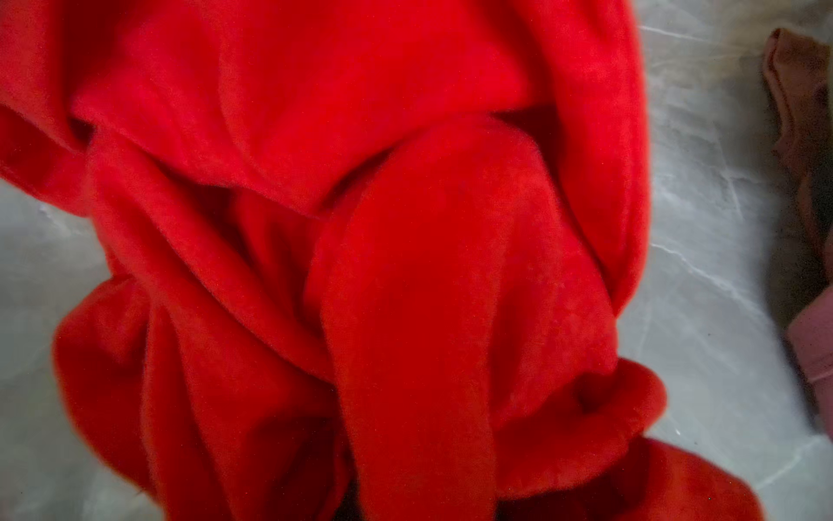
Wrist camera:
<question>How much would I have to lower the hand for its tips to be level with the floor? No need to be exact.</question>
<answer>2 centimeters</answer>
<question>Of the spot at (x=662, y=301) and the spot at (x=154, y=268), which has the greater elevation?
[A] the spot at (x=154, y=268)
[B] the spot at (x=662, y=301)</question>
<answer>A</answer>
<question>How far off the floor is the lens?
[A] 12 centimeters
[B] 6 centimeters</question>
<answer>A</answer>
